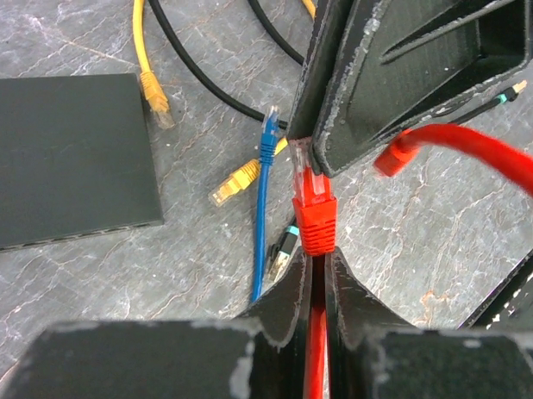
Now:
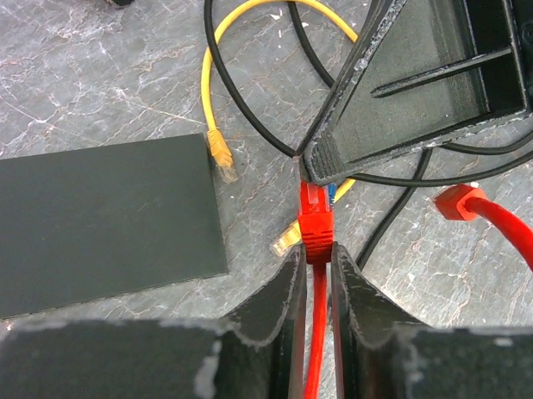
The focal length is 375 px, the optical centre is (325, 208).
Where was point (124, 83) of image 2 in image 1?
[39, 11]
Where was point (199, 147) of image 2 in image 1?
[131, 90]
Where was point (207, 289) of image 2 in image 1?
[141, 238]
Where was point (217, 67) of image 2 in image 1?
[152, 5]
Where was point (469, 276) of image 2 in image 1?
[402, 230]
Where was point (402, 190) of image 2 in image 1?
hidden
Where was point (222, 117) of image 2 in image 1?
[157, 60]
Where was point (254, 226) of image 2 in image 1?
[192, 175]
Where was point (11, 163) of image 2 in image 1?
out of view
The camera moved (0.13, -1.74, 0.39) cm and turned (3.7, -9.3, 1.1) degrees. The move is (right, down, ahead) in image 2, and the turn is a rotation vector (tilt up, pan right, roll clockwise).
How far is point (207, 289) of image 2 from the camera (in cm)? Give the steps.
Match in image 1: (141, 238)
Lens distortion: small
Corrected for the turn = (141, 238) rotated by (-3.7, 9.3, -1.1) degrees = (211, 263)
Shift in y = 263 − 289 = -26 px
Pixels from centre = 263 − 208 = 55 px
Depth = (focal length × move down − pixels from centre × move ahead) ÷ shift = (375 × (-1.74) − 55 × 0.39) ÷ (-26) = (-652.5 − 21.45) ÷ (-26) = -673.95 ÷ (-26) = 25.9 cm
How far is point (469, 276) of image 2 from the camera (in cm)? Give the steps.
Match in image 1: (402, 230)
Lens distortion: small
Corrected for the turn = (402, 230) rotated by (-3.7, 9.3, -1.1) degrees = (470, 254)
Shift in y = 254 − 276 = -22 px
Pixels from centre = 254 − 208 = 46 px
Depth = (focal length × move down − pixels from centre × move ahead) ÷ shift = (375 × (-1.74) − 46 × 0.39) ÷ (-22) = (-652.5 − 17.94) ÷ (-22) = -670.44 ÷ (-22) = 30.5 cm
